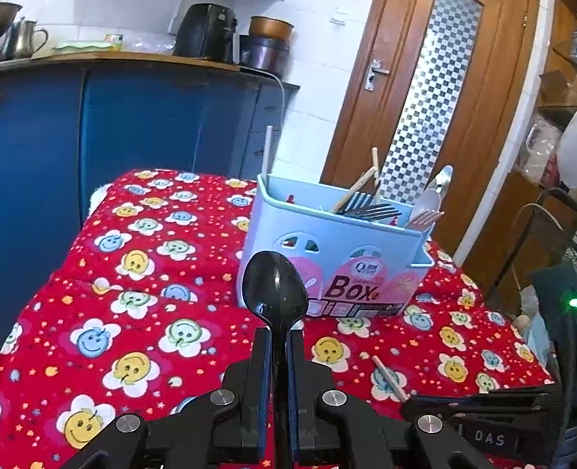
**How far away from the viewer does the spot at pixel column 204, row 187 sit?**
It's roughly 48.6 centimetres from the lens.

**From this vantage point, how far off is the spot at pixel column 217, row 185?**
It's 50.4 centimetres away.

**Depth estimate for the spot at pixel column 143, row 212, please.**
About 36.4 centimetres from the camera.

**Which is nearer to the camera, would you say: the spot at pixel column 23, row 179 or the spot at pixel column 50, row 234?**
I'd say the spot at pixel column 23, row 179.

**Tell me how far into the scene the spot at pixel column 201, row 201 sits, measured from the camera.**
The depth is 44.0 centimetres.

